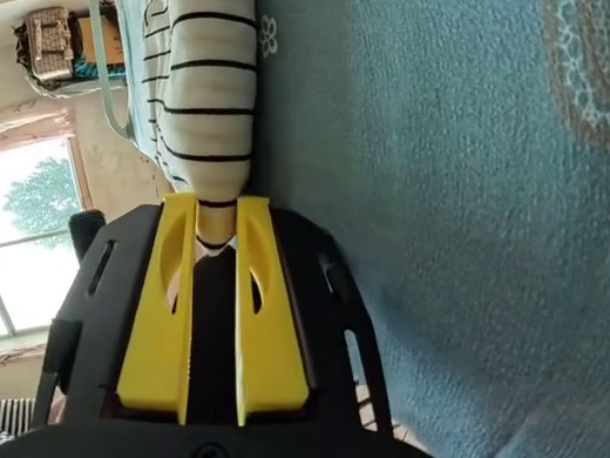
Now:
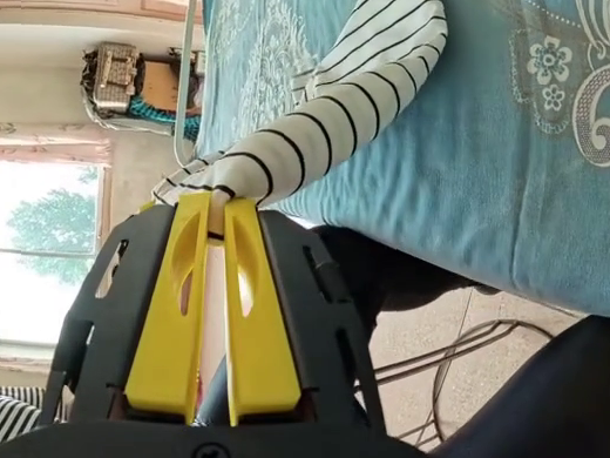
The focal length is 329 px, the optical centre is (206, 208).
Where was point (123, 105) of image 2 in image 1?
[66, 71]
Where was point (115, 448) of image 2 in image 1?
on the gripper
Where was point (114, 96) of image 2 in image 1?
[54, 65]
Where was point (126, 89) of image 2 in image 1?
[63, 55]
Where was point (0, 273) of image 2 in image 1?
[1, 267]
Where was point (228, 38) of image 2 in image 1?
out of view
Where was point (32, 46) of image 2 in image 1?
out of view
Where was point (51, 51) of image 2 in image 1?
out of view
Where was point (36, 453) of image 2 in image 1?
on the gripper
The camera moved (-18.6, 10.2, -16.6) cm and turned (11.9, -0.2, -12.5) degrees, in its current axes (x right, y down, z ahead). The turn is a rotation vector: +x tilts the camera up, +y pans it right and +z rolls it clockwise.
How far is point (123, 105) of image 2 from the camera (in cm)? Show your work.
In image 1: (66, 71)
Lens distortion: too large to triangulate
Estimated depth ≈ 285.7 cm
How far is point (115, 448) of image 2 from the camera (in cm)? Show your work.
In image 1: it moves with the camera, so can't triangulate
Estimated depth ≈ 4.6 cm
